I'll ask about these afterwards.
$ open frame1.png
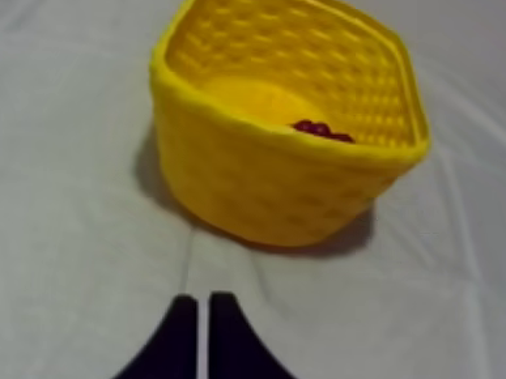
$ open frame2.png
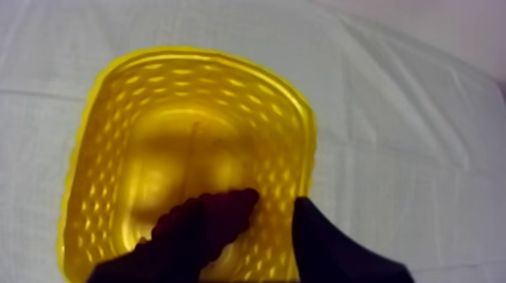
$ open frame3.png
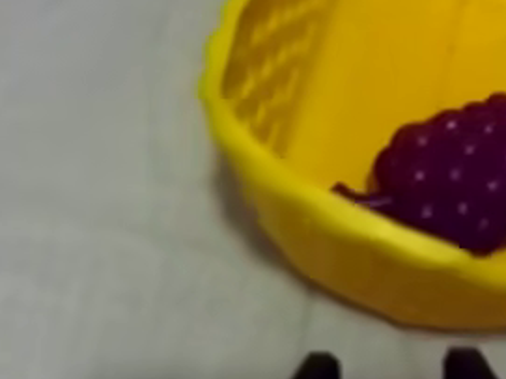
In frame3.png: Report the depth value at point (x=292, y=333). 287 mm
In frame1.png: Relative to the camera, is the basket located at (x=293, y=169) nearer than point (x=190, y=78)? yes
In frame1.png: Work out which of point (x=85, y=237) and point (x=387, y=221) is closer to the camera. point (x=85, y=237)
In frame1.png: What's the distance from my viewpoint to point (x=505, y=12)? 597 mm
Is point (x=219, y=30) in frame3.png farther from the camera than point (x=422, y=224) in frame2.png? no
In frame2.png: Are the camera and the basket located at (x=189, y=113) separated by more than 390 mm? no
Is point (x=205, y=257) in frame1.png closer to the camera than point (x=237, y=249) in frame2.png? no
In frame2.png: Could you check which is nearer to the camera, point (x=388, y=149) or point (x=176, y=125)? point (x=176, y=125)
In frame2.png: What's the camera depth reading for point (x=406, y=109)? 387 mm
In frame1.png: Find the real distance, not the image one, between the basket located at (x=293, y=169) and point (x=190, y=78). 173 mm
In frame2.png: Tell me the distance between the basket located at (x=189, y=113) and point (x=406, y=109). 299 mm
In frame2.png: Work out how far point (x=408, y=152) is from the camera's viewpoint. 374 mm
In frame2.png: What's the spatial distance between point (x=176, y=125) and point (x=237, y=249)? 141 mm
